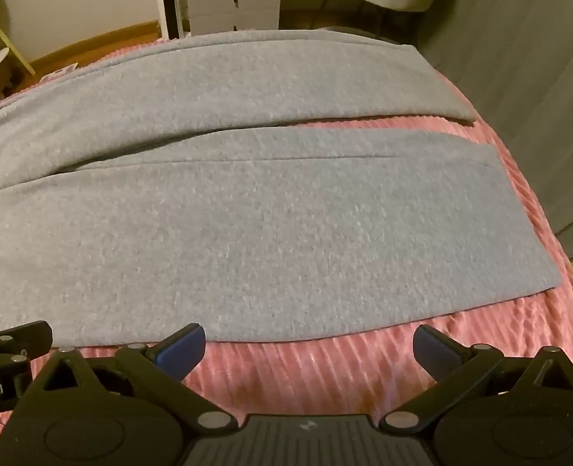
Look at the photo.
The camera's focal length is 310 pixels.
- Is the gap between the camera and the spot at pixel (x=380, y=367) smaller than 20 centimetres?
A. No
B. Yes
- A. No
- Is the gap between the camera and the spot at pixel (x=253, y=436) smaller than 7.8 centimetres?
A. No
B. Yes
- B. Yes
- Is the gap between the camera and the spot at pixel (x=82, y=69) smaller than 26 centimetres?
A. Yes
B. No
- B. No
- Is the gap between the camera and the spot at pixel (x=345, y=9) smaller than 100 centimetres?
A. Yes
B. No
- B. No
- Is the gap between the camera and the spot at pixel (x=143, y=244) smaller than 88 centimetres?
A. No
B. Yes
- B. Yes
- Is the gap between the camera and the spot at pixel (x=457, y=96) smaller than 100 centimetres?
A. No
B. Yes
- B. Yes
